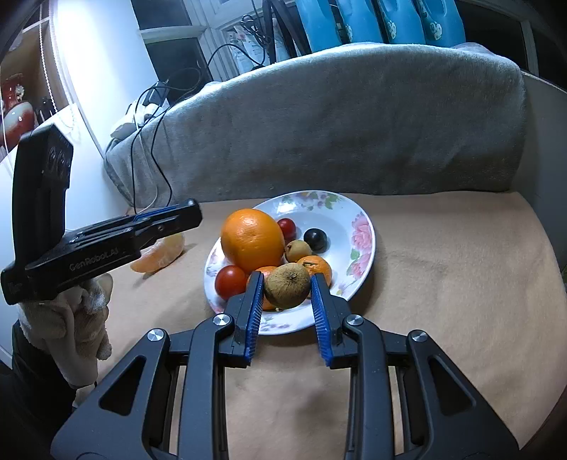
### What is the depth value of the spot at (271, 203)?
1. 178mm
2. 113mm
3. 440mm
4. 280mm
4.

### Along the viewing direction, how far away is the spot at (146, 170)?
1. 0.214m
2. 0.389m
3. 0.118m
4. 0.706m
2.

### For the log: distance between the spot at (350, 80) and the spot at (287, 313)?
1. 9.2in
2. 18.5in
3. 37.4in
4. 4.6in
1.

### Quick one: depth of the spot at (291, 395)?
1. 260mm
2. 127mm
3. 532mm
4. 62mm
2.

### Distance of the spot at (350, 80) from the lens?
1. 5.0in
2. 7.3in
2.

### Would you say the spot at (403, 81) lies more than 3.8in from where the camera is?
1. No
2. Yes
2.

